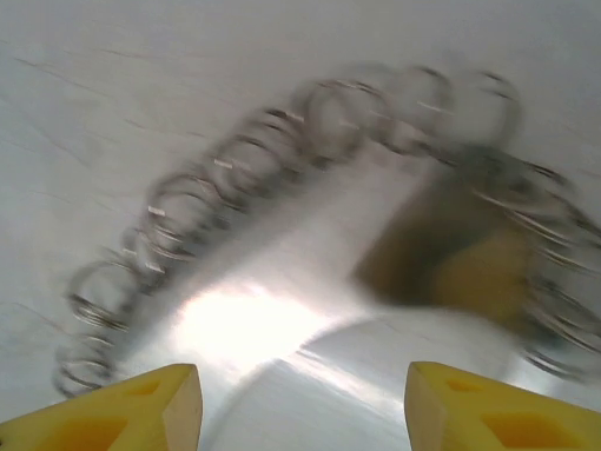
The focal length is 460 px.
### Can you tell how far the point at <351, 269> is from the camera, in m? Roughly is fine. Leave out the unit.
0.14

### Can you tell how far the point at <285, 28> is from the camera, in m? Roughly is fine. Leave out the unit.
0.14

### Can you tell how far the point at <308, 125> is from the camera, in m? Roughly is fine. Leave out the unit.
0.14

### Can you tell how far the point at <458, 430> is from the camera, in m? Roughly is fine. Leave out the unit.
0.07

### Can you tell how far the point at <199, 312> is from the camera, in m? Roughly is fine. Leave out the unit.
0.16

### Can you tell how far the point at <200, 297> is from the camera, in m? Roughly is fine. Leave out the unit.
0.16

